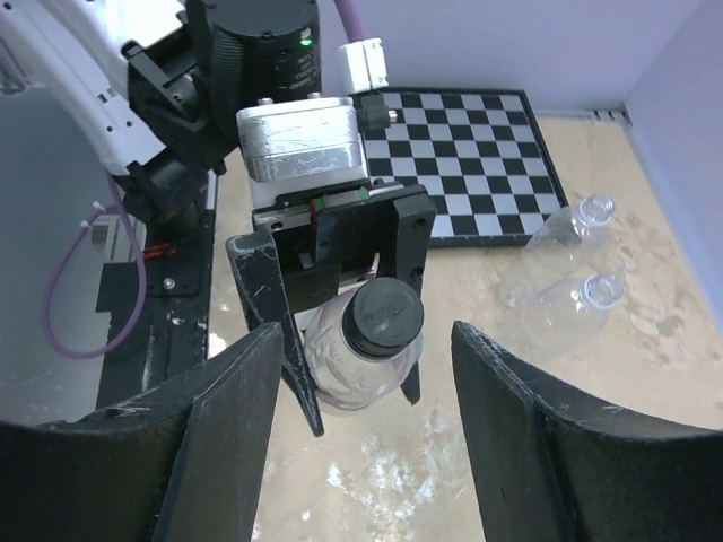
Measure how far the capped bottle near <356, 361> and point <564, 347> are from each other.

About 13.0 inches.

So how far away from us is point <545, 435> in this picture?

About 2.8 inches.

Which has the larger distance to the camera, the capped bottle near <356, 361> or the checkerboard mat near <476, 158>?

The checkerboard mat.

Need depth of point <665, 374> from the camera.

About 23.1 inches.

